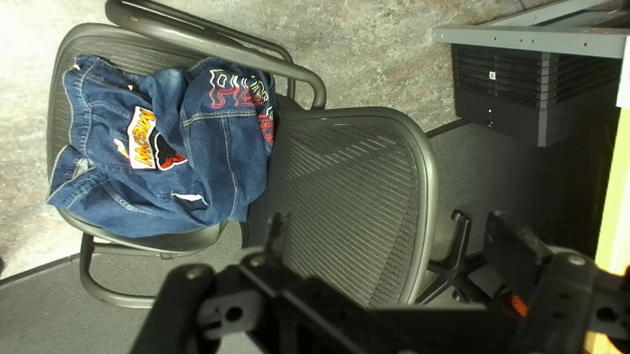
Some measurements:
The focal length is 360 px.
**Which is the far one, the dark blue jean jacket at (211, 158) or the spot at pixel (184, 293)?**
The dark blue jean jacket at (211, 158) is the more distant one.

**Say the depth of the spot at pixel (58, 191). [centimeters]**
Around 78.7 cm.

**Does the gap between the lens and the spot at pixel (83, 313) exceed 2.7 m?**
Nope.

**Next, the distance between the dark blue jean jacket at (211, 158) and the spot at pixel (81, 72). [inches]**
About 12.0 in.

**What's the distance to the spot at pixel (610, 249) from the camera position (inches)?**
Around 37.7 in.

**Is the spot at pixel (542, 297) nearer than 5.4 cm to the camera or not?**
Nope.

